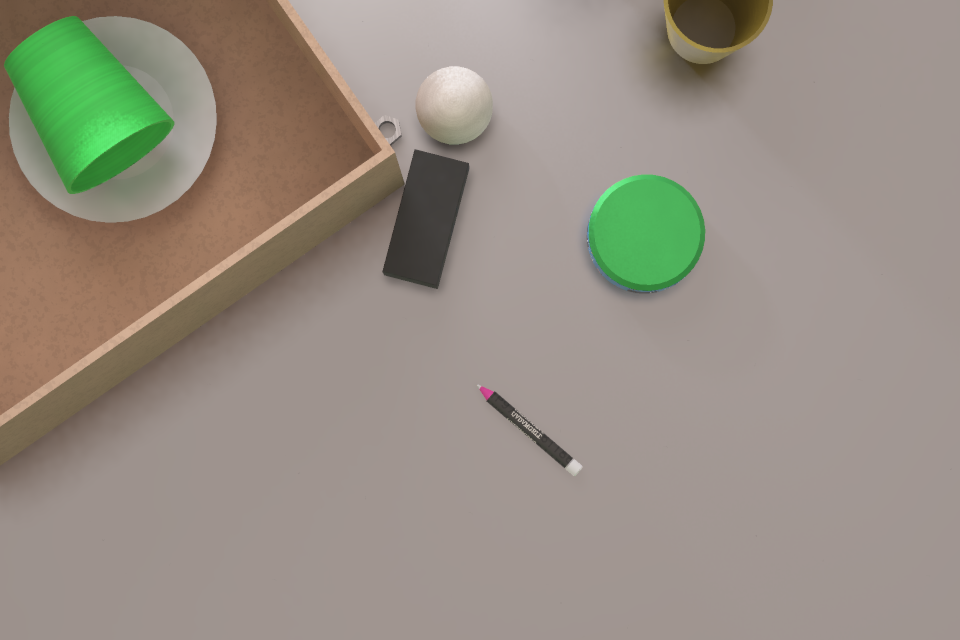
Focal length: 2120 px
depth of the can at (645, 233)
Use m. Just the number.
1.54

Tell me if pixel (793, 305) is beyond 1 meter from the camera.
yep

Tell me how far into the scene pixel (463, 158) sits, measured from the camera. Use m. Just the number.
1.58

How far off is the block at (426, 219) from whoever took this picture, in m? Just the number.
1.54

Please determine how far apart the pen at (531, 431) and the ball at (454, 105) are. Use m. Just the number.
0.24

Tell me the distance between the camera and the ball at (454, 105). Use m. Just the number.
1.52

